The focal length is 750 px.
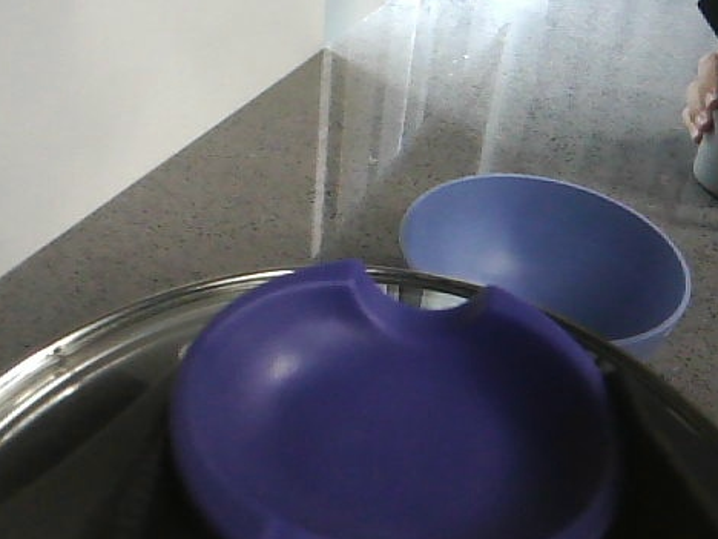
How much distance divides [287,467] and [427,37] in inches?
29.91

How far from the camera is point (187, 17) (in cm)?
51.6

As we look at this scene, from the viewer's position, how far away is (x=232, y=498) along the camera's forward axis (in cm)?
8.2

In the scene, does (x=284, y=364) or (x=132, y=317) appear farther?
(x=132, y=317)

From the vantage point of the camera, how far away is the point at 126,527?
3.10 inches

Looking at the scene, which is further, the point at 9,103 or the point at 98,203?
the point at 98,203

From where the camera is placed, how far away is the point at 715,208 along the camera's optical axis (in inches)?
21.99

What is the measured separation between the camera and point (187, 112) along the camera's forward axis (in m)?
0.56

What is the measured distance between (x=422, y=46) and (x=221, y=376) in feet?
2.37

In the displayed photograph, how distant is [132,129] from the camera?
19.86 inches

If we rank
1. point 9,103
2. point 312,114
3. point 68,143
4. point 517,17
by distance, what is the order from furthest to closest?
point 517,17, point 312,114, point 68,143, point 9,103

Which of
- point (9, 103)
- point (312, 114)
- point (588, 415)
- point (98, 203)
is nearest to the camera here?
point (588, 415)

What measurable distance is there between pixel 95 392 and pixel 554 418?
0.11m

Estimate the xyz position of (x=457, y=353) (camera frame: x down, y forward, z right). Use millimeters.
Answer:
(11, 103, 13)

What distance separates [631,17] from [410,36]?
1.045 feet

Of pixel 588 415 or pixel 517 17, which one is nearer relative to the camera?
pixel 588 415

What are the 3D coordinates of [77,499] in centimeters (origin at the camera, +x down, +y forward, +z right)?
(2.1, 7.6, -2.6)

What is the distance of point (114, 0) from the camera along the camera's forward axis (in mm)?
443

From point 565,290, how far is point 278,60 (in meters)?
0.35

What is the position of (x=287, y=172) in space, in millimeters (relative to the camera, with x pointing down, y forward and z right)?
(-70, 548, -52)

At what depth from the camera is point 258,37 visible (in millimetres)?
621

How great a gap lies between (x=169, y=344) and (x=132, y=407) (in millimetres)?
89

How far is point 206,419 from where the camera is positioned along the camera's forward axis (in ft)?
0.30
